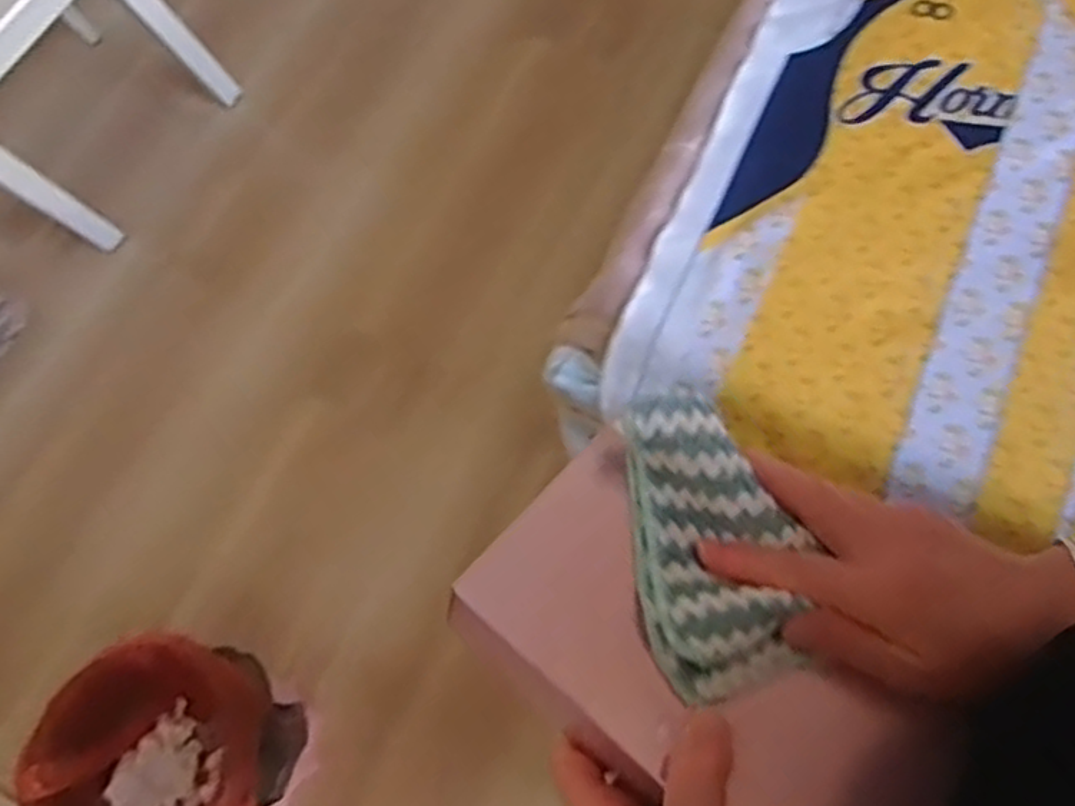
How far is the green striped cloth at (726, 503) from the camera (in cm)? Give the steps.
Edges: (684, 394), (717, 704)
Physical size ≈ 12.5 cm
Size in the image = sqrt((717 - 684)^2 + (704 - 394)^2) = 312 px
Focal length ≈ 880 px
Distance = focal length * physical size / size in the image = 880 * 12.5 / 312 = 35.3 cm
